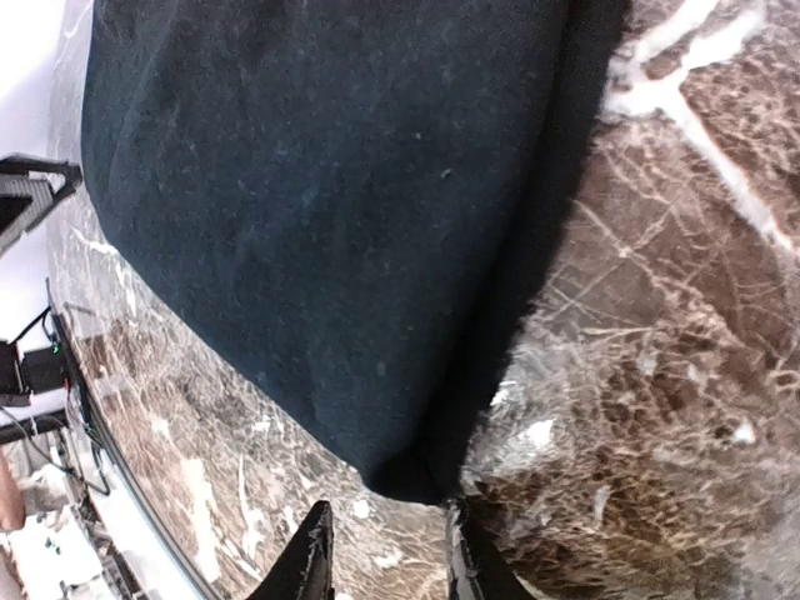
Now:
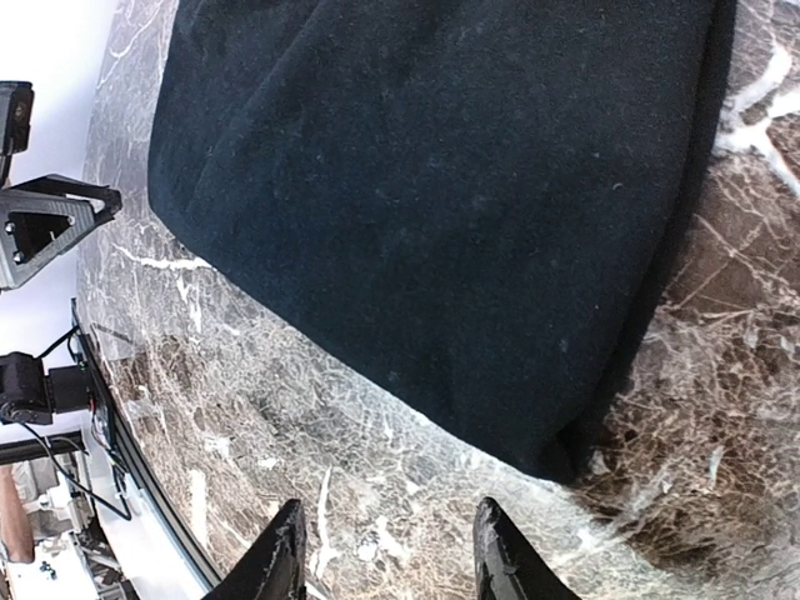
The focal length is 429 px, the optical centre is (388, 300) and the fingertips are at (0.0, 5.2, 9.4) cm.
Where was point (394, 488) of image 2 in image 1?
[292, 481]
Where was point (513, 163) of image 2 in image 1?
[338, 150]
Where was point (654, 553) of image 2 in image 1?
[537, 583]
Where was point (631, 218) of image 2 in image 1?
[462, 213]
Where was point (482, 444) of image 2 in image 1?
[338, 454]
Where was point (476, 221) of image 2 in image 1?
[309, 219]
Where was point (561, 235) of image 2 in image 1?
[392, 233]
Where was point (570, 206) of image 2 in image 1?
[398, 199]
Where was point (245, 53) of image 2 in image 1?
[149, 37]
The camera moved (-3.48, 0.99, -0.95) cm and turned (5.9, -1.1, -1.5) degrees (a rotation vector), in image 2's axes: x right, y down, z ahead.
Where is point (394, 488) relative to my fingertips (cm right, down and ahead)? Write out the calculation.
Match in image 1: (292, 481)
Lens distortion: too large to triangulate
Depth by eye ≈ 14.2 cm
Right of the camera ≈ 0.2 cm
Down from the camera ≈ 6.6 cm
Offset = (right, down, depth) − fingertips = (0.2, 6.6, 14.2) − (0.0, 5.2, 9.4) = (0.2, 1.4, 4.8) cm
Would closing now pinch that exact spot? no
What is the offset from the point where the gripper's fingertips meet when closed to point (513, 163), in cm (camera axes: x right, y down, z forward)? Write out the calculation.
Match in image 1: (338, 150)
Lens distortion: small
With the camera's turn undone = (338, 150) rotated by (-5.9, 1.1, 1.5) degrees = (351, 197)
Shift in x = 351 − 513 = -162 px
Pixels from centre = 351 − 388 = -37 px
Depth = (focal length × move right − pixels from centre × move ahead) / shift = (429 × (-3.48) − (-37) × (-0.95)) / (-162) = (-1492.92 − 35.15) / (-162) = -1528.07 / (-162) = 9.4 cm
Right of the camera ≈ 2.9 cm
Down from the camera ≈ -3.2 cm
Offset = (right, down, depth) − fingertips = (2.9, -3.2, 9.4) − (0.0, 5.2, 9.4) = (2.9, -8.4, 0.0) cm
Would closing now pinch that exact spot? no
